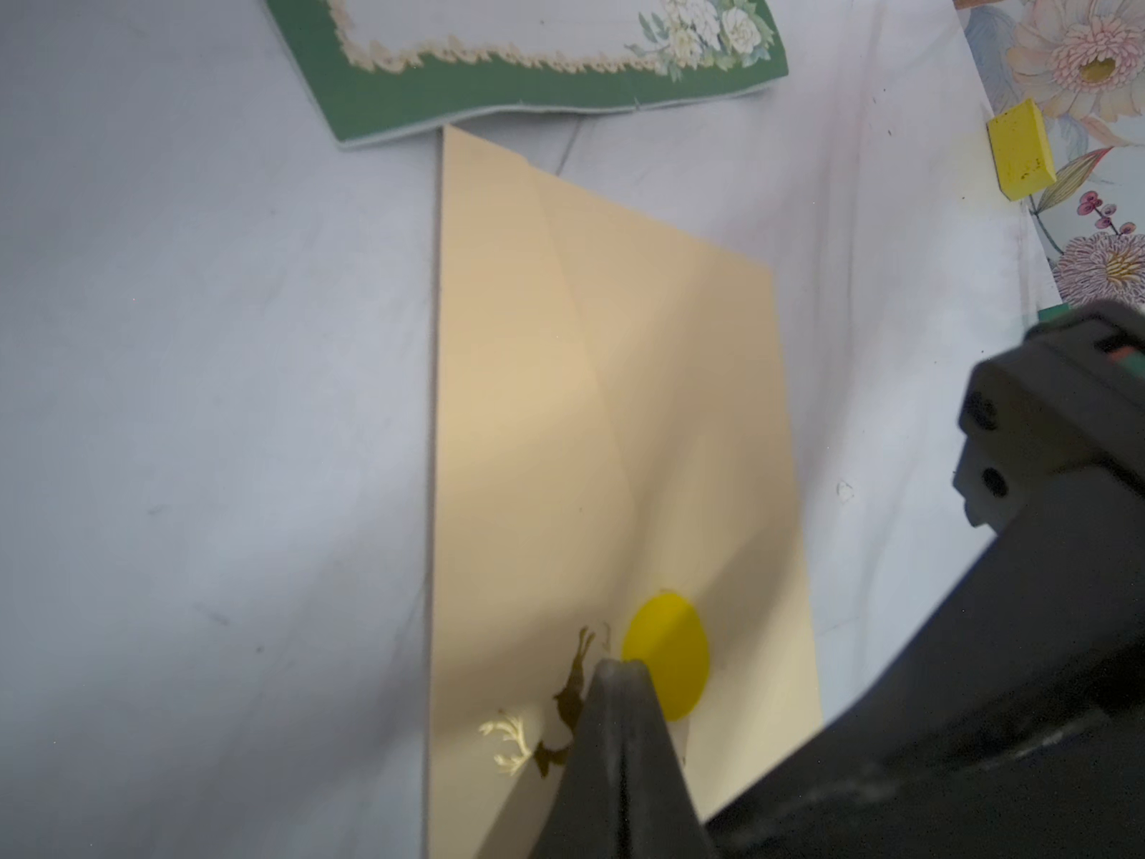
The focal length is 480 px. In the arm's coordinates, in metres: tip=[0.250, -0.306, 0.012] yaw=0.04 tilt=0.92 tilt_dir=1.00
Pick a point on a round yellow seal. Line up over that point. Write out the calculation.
Round yellow seal: pixel (665, 653)
Going straight down, the gripper lands at: (625, 691)
Error right in the picture ≈ 0.013 m
Error up in the picture ≈ 0.005 m
Picture right, in the arm's axes = (cos(yaw), sin(yaw)) = (cos(0.04), sin(0.04)) = (0.999, 0.040)
Picture up, in the arm's axes = (-sin(yaw), cos(yaw)) = (-0.040, 0.999)
Move = error right * picture right + error up * picture up = 0.013 * (0.999, 0.040) + 0.005 * (-0.040, 0.999) = (0.013, 0.006) m
New position = tip + move = (0.250, -0.306) + (0.013, 0.006) = (0.263, -0.300) m
Length of the move = sqrt(0.013^2 + 0.006^2) = 0.014 m
Lined up to begin with (within 0.02 m)? 0.014 < 0.02, so yes
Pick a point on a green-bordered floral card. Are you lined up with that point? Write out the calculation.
Green-bordered floral card: pixel (540, 67)
Going straight down, the gripper lands at: (625, 691)
Error right in the picture ≈ -0.023 m
Error up in the picture ≈ 0.129 m
Picture right, in the arm's axes = (cos(yaw), sin(yaw)) = (cos(0.04), sin(0.04)) = (0.999, 0.040)
Picture up, in the arm's axes = (-sin(yaw), cos(yaw)) = (-0.040, 0.999)
Move = error right * picture right + error up * picture up = -0.023 * (0.999, 0.040) + 0.129 * (-0.040, 0.999) = (-0.028, 0.128) m
New position = tip + move = (0.250, -0.306) + (-0.028, 0.128) = (0.222, -0.178) m
Length of the move = sqrt((-0.028)^2 + 0.128^2) = 0.131 m
Lined up (within 0.02 m)? 0.131 >= 0.02, so no
